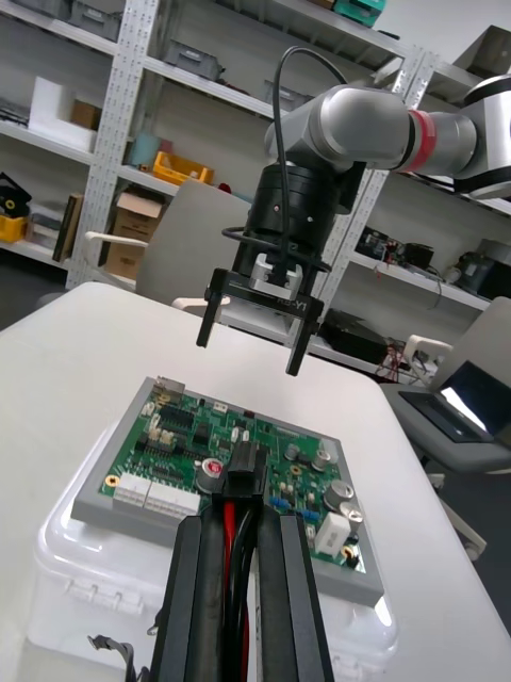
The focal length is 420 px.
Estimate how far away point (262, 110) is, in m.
2.179
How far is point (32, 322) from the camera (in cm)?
68.2
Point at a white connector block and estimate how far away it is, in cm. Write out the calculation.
Pixel: (332, 534)
Edge pixels: (323, 552), (342, 516)
Apparent size = sqrt((342 - 323)**2 + (552 - 516)**2) = 41 px
Physical size ~ 2.6 cm
Distance = focal length * physical size / apparent size = 420 * 2.6 / 41 = 26.6 cm
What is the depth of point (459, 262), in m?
2.816
